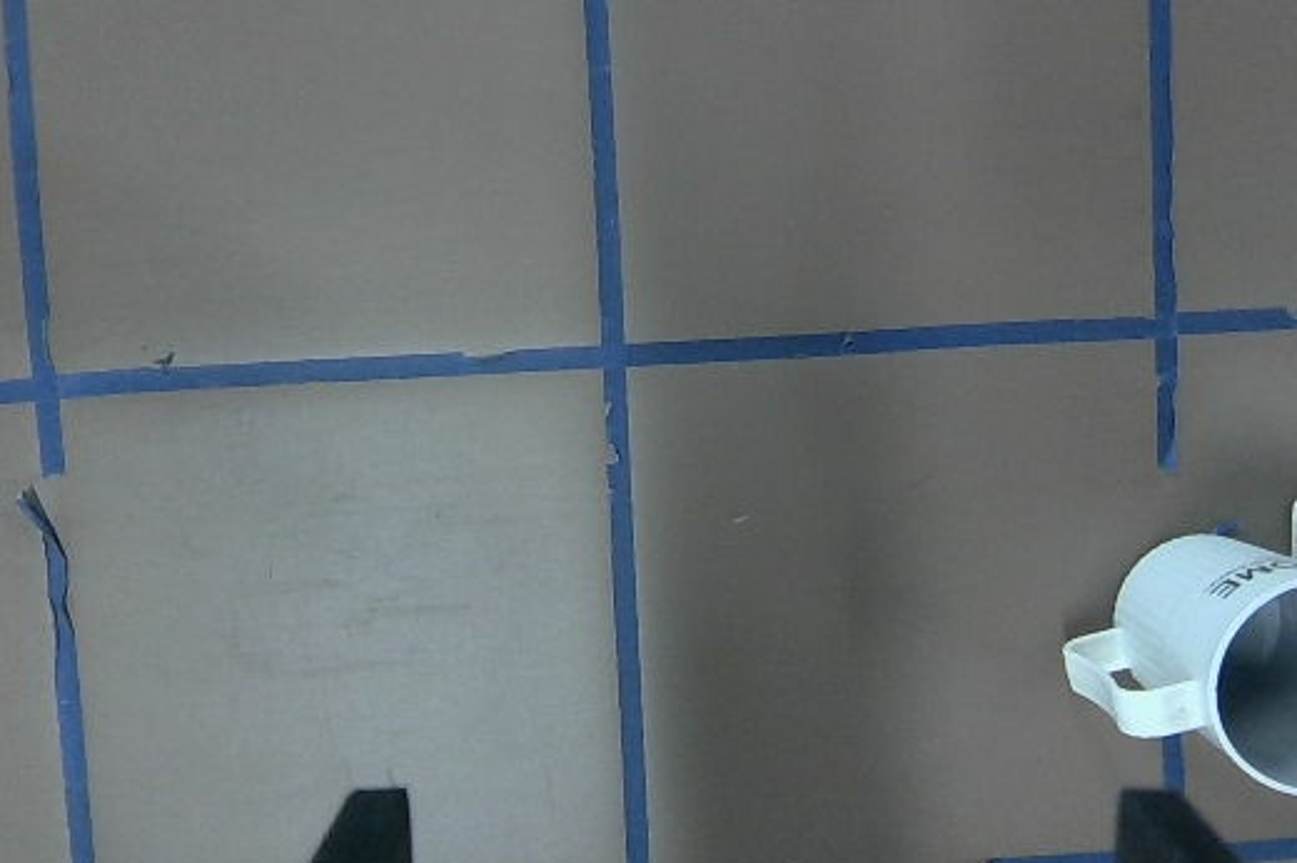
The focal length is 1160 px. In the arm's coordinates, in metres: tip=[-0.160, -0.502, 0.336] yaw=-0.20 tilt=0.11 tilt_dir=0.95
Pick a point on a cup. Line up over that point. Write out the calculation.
Cup: pixel (1293, 662)
Going straight down, the gripper lands at: (667, 525)
Offset right in the picture: about 0.268 m
Offset up in the picture: about -0.063 m
Picture right, in the arm's axes = (cos(yaw), sin(yaw)) = (cos(-0.20), sin(-0.20)) = (0.980, -0.199)
Picture up, in the arm's axes = (-sin(yaw), cos(yaw)) = (0.199, 0.980)
Move = offset right * picture right + offset up * picture up = 0.268 * (0.980, -0.199) + (-0.063) * (0.199, 0.980) = (0.250, -0.115) m
Goal = tip + move = (-0.160, -0.502) + (0.250, -0.115) = (0.090, -0.617) m
Length of the move = sqrt(0.250^2 + (-0.115)^2) = 0.275 m
Lined up already (within 0.02 m)? 0.275 >= 0.02, so no
